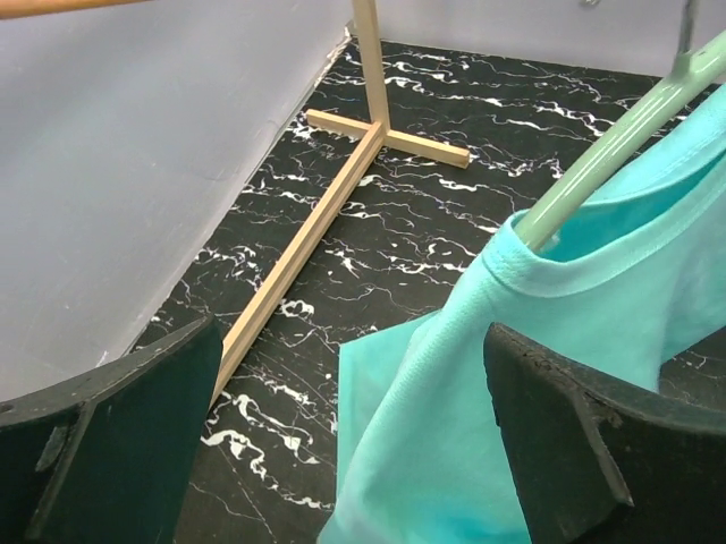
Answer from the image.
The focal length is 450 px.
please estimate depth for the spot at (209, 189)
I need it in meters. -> Roughly 0.640 meters.
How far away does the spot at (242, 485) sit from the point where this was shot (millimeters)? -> That's 457 millimeters.
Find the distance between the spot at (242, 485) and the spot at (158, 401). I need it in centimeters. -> About 40.7 centimeters.
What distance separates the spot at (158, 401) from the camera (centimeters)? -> 10.4 centimeters.
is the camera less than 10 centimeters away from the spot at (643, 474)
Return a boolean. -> True
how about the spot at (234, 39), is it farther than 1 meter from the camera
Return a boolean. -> False
